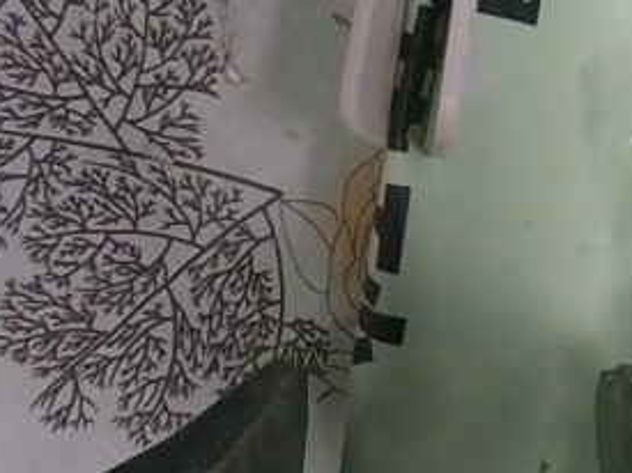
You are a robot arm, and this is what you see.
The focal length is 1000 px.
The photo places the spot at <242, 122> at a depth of six inches.
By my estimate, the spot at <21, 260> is six inches from the camera.
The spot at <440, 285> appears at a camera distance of six inches.
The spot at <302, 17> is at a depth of six inches.
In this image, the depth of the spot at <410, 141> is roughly five inches.
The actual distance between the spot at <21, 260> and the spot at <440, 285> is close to two inches.
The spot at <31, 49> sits six inches from the camera.
